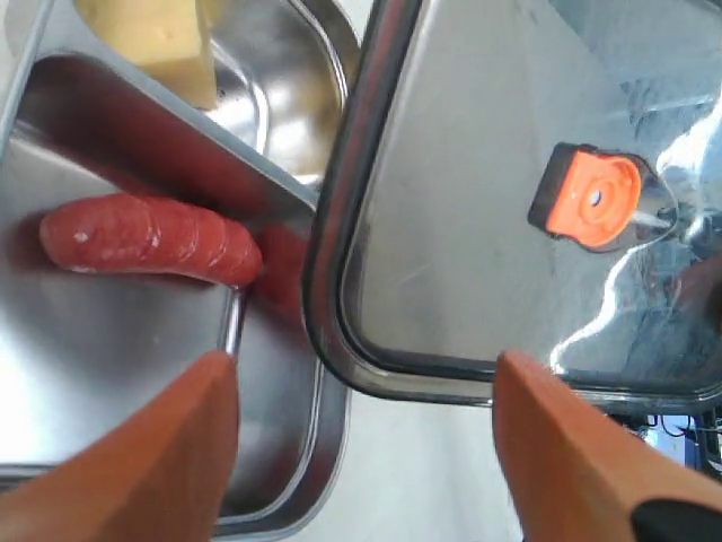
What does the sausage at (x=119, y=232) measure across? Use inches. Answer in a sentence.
From the image, the width of the sausage at (x=119, y=232) is estimated at 1.1 in.
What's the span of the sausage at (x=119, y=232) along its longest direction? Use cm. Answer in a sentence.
The real-world length of the sausage at (x=119, y=232) comes to approximately 8.9 cm.
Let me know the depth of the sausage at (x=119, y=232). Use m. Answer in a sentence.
From where the picture was taken, the sausage at (x=119, y=232) is about 0.193 m away.
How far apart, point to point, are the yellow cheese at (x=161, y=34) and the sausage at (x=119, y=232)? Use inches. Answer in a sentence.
The segment joining the yellow cheese at (x=161, y=34) and the sausage at (x=119, y=232) has a length of 2.9 in.
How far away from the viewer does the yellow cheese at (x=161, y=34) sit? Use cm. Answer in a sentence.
In this image, the depth of the yellow cheese at (x=161, y=34) is roughly 20.2 cm.
